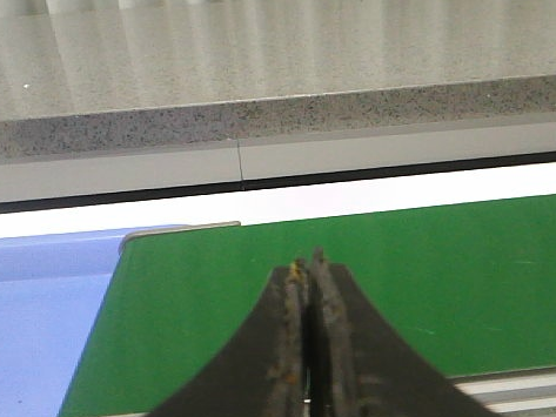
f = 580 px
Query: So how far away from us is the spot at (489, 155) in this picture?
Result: 57.5 cm.
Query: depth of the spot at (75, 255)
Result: 45.7 cm.
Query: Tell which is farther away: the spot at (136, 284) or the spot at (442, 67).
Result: The spot at (442, 67).
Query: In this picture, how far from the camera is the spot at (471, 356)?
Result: 26.5 cm.
